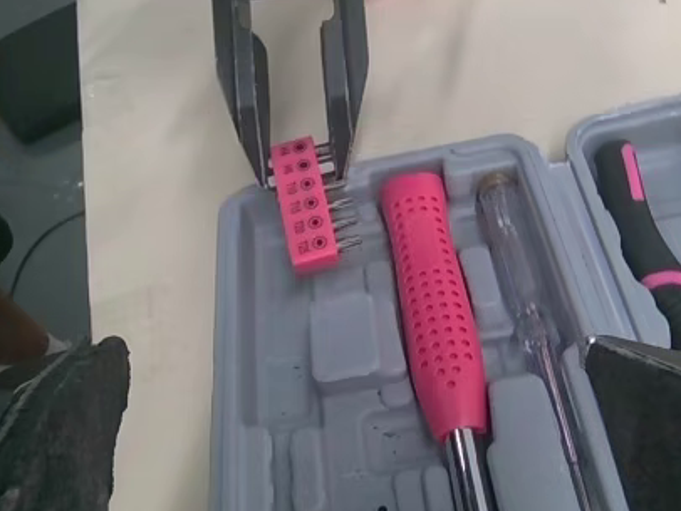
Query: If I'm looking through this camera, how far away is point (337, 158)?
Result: 239 mm.
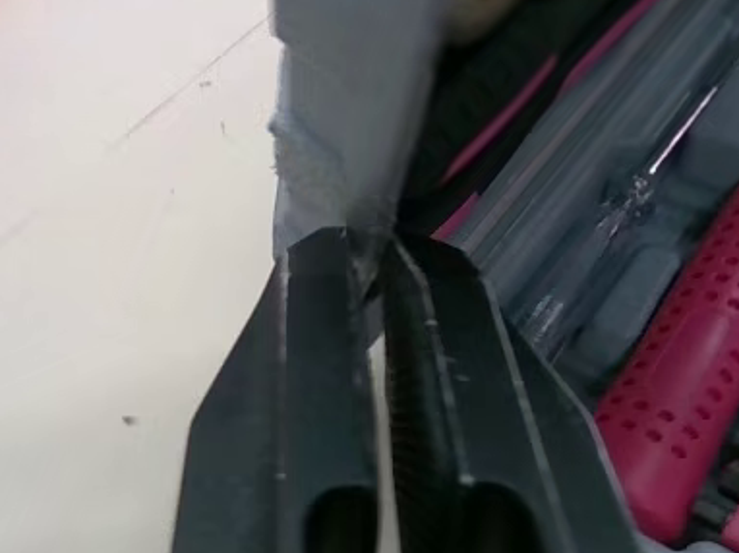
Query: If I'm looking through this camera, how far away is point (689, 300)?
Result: 144 mm.
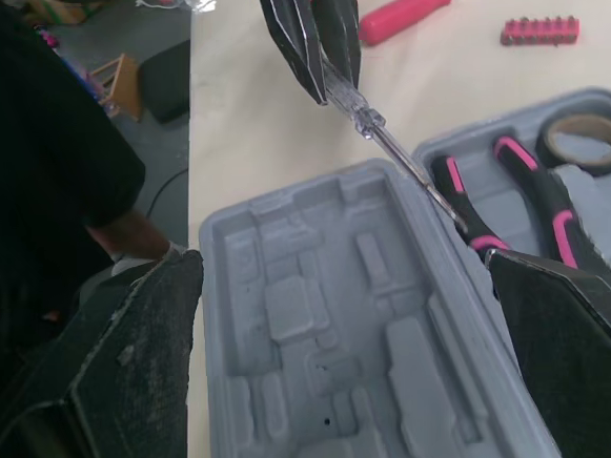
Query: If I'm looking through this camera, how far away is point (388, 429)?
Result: 163 mm.
